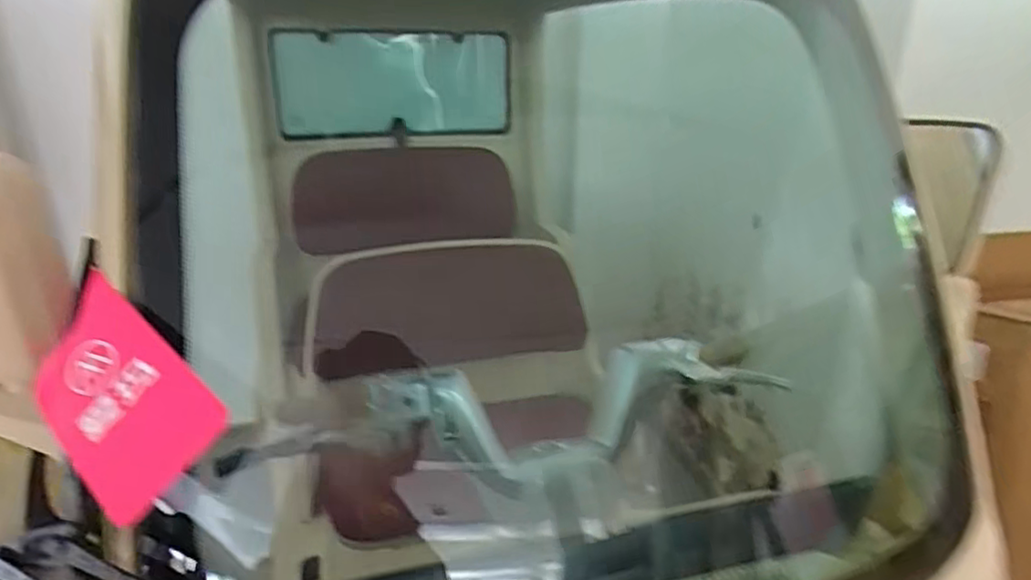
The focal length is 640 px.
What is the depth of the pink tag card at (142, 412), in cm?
47.1
